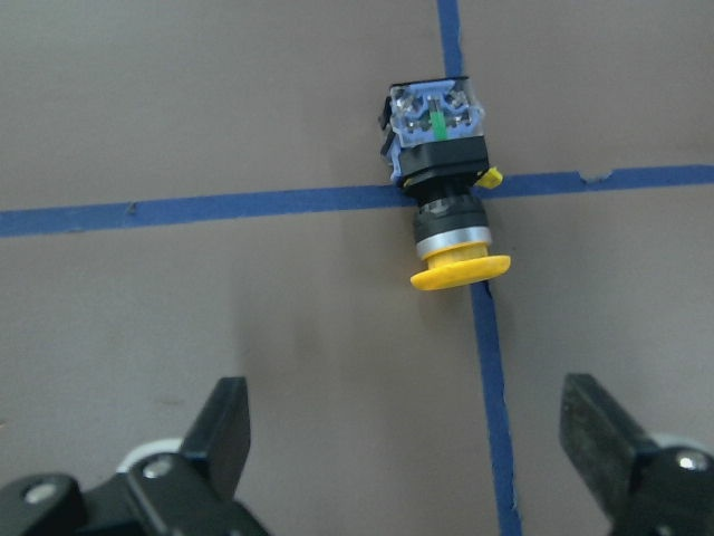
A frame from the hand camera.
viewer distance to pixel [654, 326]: 23.5 cm
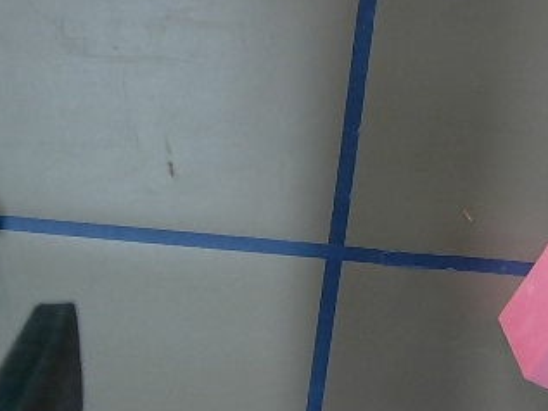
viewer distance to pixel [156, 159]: 47.2 cm
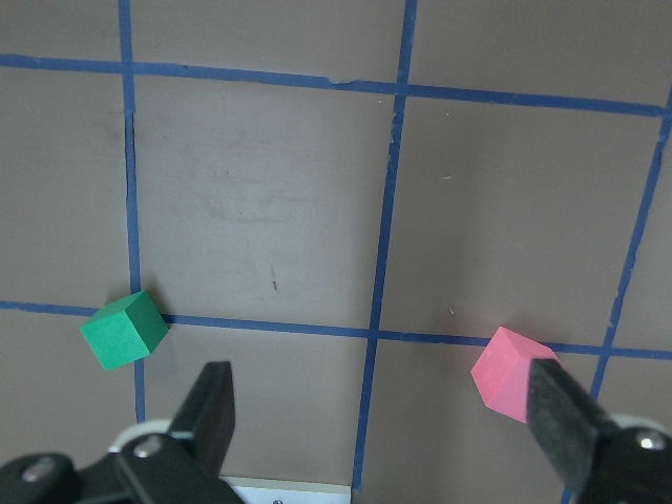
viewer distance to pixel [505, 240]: 46.8 cm
